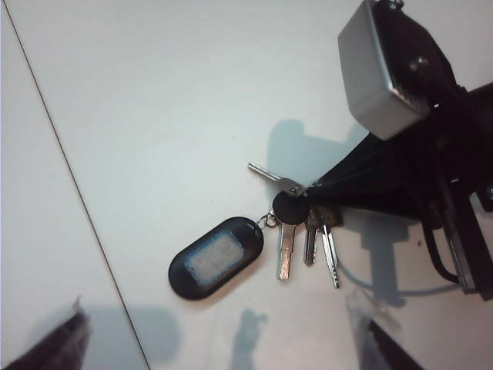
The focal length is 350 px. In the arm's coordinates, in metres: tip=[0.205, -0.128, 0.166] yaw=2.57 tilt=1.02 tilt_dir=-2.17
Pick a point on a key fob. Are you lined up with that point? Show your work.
Key fob: pixel (206, 265)
Going straight down, the gripper lands at: (225, 358)
Gap right in the image ≈ -0.016 m
Gap up in the image ≈ 0.052 m
Image right, in the arm's axes = (cos(yaw), sin(yaw)) = (cos(2.57), sin(2.57)) = (-0.841, 0.541)
Image up, in the arm's axes = (-sin(yaw), cos(yaw)) = (-0.541, -0.841)
Move = gap right · image right + gap up · image up = -0.016 · (-0.841, 0.541) + 0.052 · (-0.541, -0.841) = (-0.015, -0.052) m
New position = tip + move = (0.205, -0.128) + (-0.015, -0.052) = (0.190, -0.180) m
Distance to move = √((-0.015)² + (-0.052)²) = 0.054 m
Lined up (within 0.02 m)? 0.054 ≥ 0.02, so no
